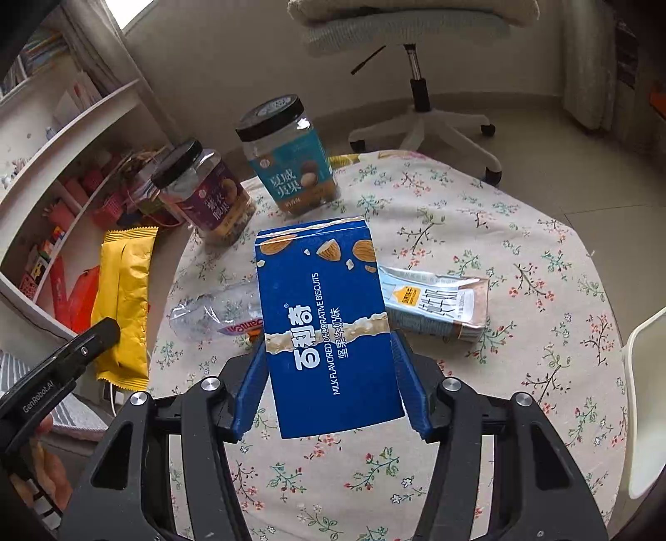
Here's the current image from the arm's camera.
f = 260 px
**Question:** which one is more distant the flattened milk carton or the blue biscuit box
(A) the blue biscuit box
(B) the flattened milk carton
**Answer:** (B)

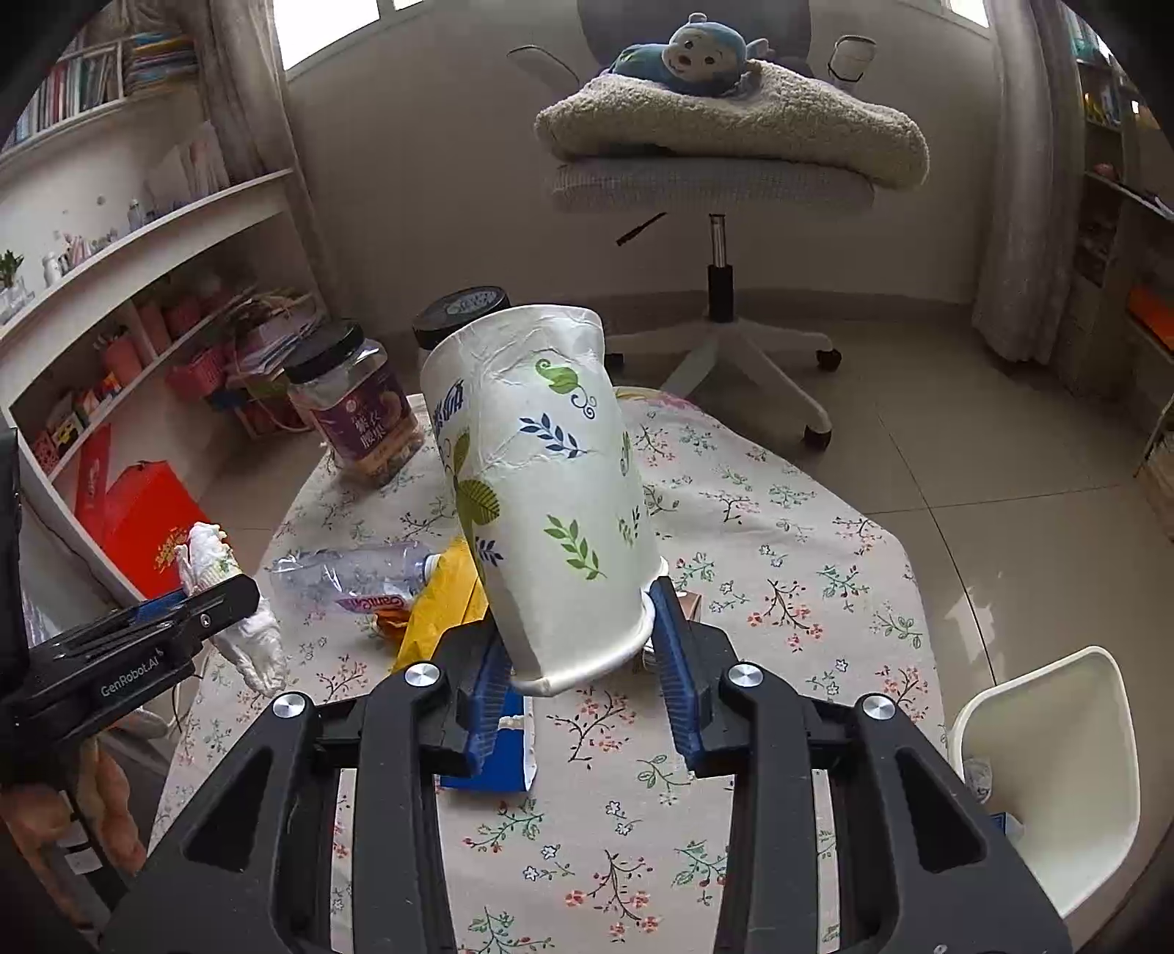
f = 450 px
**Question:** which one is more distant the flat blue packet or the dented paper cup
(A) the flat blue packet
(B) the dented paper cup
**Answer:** (A)

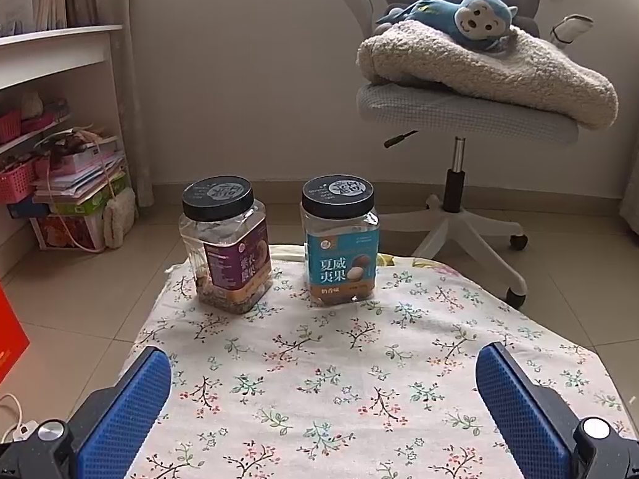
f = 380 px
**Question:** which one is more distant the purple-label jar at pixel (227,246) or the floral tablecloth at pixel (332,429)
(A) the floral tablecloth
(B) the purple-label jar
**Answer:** (B)

